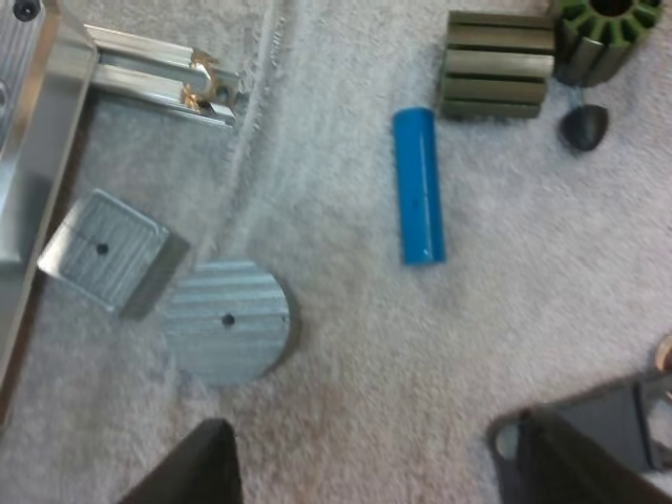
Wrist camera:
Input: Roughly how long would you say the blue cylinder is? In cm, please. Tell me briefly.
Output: About 6.5 centimeters, I think.
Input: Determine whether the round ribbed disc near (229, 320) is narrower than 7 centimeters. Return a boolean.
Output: true
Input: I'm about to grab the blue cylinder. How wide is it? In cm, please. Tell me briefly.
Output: Best guess: 1.6 centimeters.
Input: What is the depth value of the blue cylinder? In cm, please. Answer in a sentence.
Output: That's 26.6 centimeters.
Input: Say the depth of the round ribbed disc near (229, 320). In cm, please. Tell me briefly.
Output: 24.8 centimeters or so.
